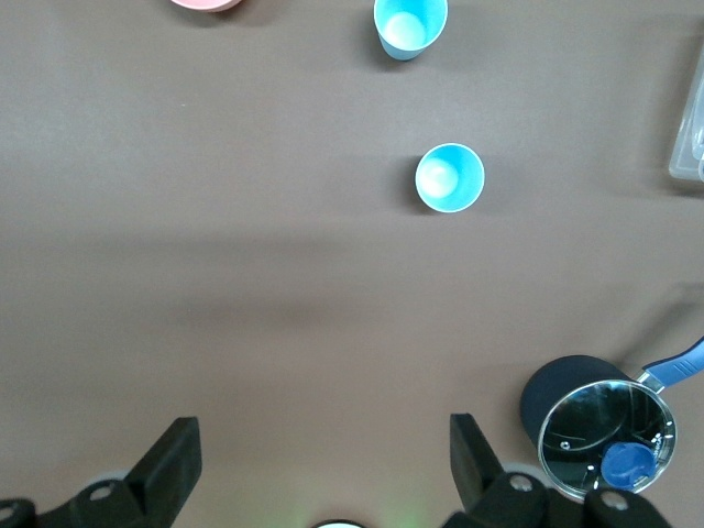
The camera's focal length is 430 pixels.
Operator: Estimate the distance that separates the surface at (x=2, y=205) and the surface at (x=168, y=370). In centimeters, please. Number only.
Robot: 31.7
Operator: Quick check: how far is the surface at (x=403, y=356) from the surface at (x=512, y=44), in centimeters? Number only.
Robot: 42.7
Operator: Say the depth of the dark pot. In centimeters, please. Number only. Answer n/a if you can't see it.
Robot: 53.7
